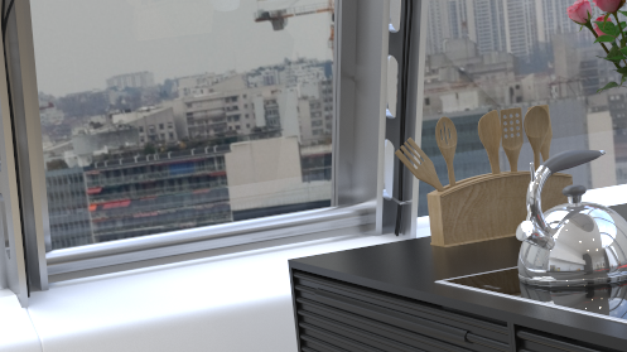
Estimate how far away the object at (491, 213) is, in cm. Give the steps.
Edge pixels: (427, 205), (573, 182)
True size ≈ 35.5 cm
Size in the image = √((573 − 427)² + (205 − 182)²) = 148 px
Focal length ≈ 1120 px
Distance = focal length × true size / size in the image = 1120 × 35.5 / 148 = 268.6 cm
